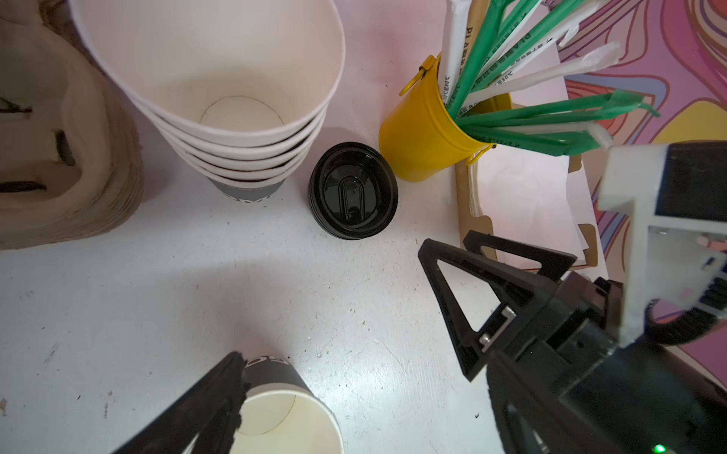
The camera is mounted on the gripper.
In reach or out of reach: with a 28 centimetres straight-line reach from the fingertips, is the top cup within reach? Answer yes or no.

Yes.

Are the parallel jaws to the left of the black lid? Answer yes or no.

No.

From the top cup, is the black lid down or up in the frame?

Down.

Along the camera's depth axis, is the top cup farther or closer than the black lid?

Closer.

